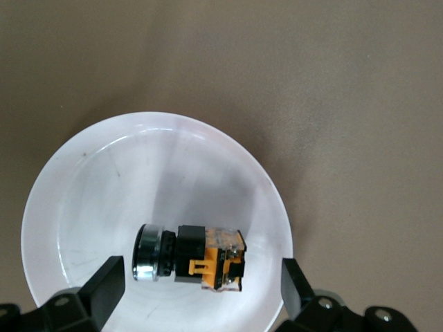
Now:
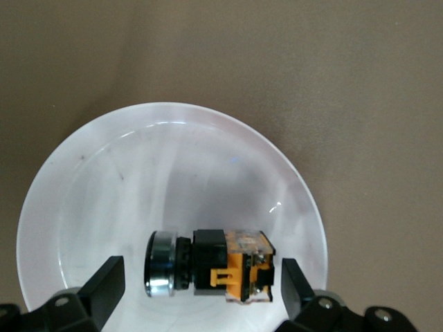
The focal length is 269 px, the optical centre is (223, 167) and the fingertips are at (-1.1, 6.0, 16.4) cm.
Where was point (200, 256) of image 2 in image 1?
[182, 248]
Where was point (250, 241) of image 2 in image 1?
[227, 238]
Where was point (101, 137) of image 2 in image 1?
[102, 138]
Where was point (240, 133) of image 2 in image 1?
[224, 143]
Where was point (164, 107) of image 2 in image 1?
[159, 116]
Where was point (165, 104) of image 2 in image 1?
[160, 114]
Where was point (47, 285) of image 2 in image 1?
[46, 267]
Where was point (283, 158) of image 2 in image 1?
[260, 168]
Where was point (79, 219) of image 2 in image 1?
[78, 209]
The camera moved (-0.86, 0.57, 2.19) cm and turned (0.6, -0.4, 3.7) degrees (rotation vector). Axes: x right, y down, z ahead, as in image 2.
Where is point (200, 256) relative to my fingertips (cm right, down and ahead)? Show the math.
In image 1: (182, 248)
Lens distortion: small
Corrected for the turn = (182, 248) rotated by (-0.6, 0.4, -3.7) degrees = (189, 253)
Shift in x = 189 − 200 = -11 px
Pixels from centre = 189 − 223 = -34 px
Depth = (focal length × move right − pixels from centre × move ahead) ÷ shift = (269 × (-0.86) − (-34) × 2.19) ÷ (-11) = (-231.34 − (-74.46)) ÷ (-11) = -156.88 ÷ (-11) = 14.3 cm
Right of the camera = (x − centre x) × depth ÷ focal length = (200 − 223) × 14.3 ÷ 269 = -1.2 cm
Down from the camera = (y − centre y) × depth ÷ focal length = (256 − 167) × 14.3 ÷ 269 = 4.7 cm
Offset = (right, down, depth) − fingertips = (-1.2, 4.7, 14.3) − (-1.1, 6.0, 16.4) = (-0.1, -1.3, -2.1) cm
Between the fingers? maybe
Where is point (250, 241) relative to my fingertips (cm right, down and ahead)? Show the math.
In image 1: (227, 238)
Lens distortion: small
Corrected for the turn = (227, 238) rotated by (-0.6, 0.4, -3.7) degrees = (234, 241)
Shift in x = 234 − 250 = -16 px
Pixels from centre = 234 − 223 = 11 px
Depth = (focal length × move right − pixels from centre × move ahead) ÷ shift = (269 × (-0.86) − 11 × 2.19) ÷ (-16) = (-231.34 − 24.09) ÷ (-16) = -255.43 ÷ (-16) = 16.0 cm
Right of the camera = (x − centre x) × depth ÷ focal length = (250 − 223) × 16.0 ÷ 269 = 1.6 cm
Down from the camera = (y − centre y) × depth ÷ focal length = (241 − 167) × 16.0 ÷ 269 = 4.4 cm
Offset = (right, down, depth) − fingertips = (1.6, 4.4, 16.0) − (-1.1, 6.0, 16.4) = (2.7, -1.6, -0.4) cm
Between the fingers? maybe
